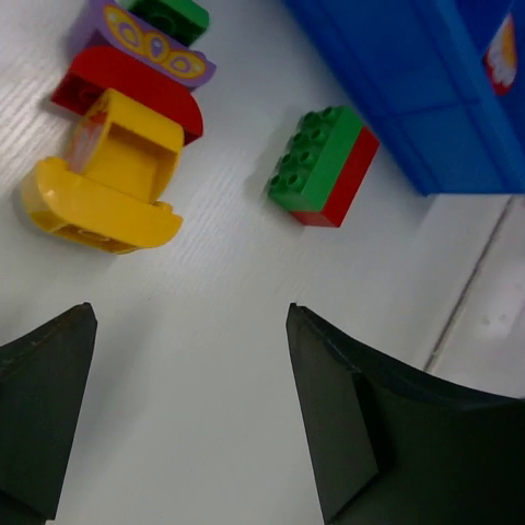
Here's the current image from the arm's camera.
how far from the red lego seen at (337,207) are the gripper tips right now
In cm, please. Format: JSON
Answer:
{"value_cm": 14.9}
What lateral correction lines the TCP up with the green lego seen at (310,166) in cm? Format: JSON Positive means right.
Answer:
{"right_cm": 6.7}
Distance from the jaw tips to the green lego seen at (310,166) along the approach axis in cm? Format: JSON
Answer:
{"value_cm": 12.2}
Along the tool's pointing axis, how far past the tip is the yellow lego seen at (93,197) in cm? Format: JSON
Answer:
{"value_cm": 4.4}
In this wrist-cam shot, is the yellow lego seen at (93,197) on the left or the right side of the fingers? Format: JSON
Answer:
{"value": "left"}
